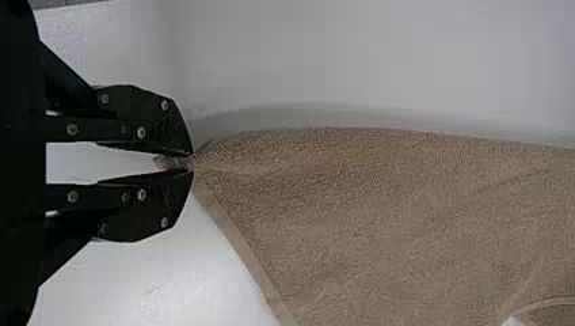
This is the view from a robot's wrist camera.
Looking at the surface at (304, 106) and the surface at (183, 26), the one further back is the surface at (304, 106).
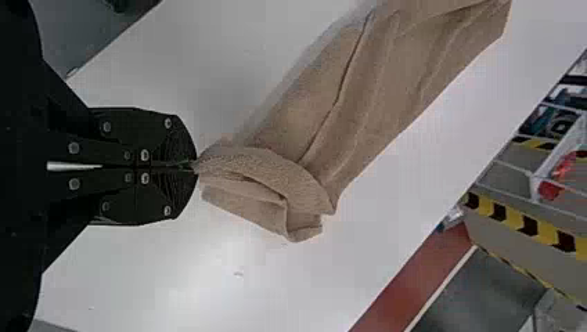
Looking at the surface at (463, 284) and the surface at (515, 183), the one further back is the surface at (463, 284).
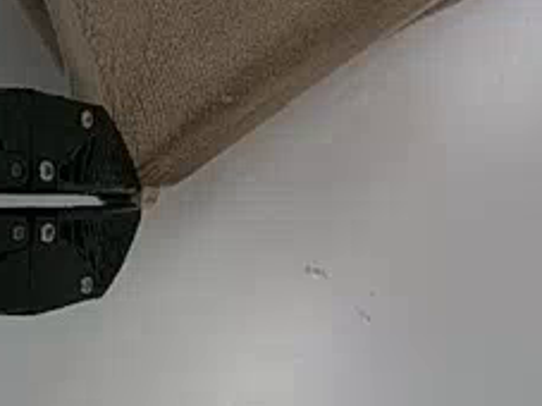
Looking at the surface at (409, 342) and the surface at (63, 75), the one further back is the surface at (409, 342).
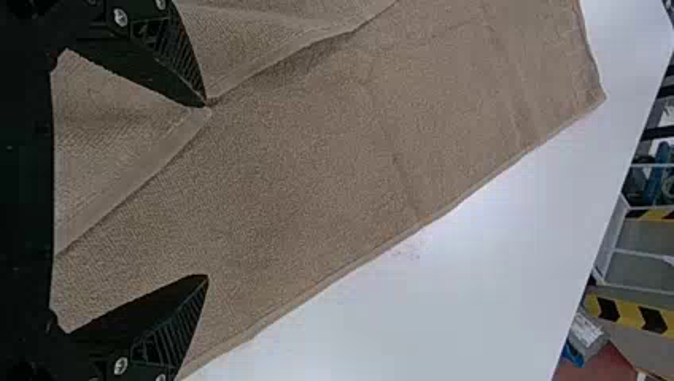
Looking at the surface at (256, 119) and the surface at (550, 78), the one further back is the surface at (550, 78).
